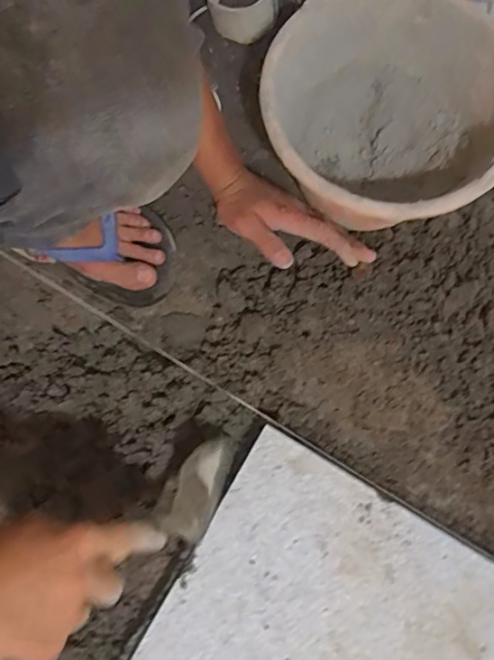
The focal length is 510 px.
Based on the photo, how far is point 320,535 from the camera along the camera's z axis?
510mm

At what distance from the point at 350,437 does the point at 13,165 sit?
17.76 inches

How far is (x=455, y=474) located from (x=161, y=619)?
33.0 cm

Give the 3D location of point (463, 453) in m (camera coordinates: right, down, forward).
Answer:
(0.232, 0.132, 0.551)

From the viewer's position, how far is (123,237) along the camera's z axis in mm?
573

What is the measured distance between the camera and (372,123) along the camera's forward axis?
0.598 metres

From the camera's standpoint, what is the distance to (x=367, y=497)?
0.519m

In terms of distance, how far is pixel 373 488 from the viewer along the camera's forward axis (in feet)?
1.705

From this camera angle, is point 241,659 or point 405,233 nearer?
point 241,659

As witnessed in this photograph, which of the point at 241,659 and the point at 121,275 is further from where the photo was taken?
the point at 121,275

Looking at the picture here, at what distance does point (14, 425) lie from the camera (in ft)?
1.792

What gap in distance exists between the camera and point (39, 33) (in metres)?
0.172

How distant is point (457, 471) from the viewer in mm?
551

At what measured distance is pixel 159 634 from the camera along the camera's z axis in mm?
495

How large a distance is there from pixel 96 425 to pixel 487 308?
0.453m

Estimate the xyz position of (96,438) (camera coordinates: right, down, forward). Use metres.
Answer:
(-0.159, 0.114, 0.546)

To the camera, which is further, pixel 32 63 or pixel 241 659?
pixel 241 659

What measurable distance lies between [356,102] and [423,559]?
49.7 centimetres

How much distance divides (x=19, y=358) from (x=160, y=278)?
7.04 inches

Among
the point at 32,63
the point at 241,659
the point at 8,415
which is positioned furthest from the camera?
the point at 8,415

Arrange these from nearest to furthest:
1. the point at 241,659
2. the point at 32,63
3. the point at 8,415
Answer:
the point at 32,63, the point at 241,659, the point at 8,415

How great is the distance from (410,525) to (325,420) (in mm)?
131

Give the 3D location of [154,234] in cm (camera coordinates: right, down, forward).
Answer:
(-10.5, -10.9, 57.7)
